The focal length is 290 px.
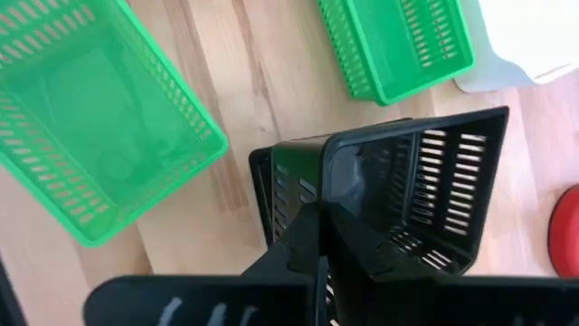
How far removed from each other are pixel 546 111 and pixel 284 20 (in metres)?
0.367

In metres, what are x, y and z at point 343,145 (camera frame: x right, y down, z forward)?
(0.019, -0.007, 0.104)

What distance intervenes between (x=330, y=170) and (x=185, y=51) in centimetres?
19.8

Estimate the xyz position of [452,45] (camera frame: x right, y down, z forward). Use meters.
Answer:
(0.152, -0.111, 0.274)

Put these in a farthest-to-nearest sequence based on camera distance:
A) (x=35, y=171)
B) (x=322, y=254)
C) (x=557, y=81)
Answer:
1. (x=557, y=81)
2. (x=35, y=171)
3. (x=322, y=254)

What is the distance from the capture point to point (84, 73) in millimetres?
220

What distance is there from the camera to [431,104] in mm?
325

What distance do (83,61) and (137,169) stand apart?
0.090 metres

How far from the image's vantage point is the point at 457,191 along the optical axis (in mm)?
188

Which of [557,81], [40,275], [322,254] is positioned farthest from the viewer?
[557,81]

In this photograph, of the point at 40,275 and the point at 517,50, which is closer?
the point at 40,275

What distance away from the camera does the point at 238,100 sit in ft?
0.843

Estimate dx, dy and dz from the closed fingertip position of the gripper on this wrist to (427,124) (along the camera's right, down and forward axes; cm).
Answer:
(5.2, -3.7, 2.5)

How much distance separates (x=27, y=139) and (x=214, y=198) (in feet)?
0.434

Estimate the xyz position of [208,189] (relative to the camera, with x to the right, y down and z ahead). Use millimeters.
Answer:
(-70, 22, 251)

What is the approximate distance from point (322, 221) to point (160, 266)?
201 mm

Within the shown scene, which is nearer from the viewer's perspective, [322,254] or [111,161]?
[322,254]

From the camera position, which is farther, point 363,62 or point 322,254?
point 363,62

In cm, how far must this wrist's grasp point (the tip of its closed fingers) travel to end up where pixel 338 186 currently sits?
6.8

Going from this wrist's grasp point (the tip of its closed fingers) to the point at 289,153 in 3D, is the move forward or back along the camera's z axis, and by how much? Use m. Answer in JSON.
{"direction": "forward", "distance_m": 0.020}

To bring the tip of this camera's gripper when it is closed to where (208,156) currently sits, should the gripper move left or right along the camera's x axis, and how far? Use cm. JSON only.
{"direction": "left", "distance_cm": 6.7}

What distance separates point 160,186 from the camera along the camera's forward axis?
8.10 inches

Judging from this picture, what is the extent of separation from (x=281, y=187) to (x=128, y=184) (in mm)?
153

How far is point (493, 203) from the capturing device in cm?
35.6

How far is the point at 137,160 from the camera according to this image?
23.3 centimetres

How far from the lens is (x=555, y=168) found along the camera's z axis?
39.0 cm

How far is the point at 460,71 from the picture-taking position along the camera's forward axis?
0.855ft
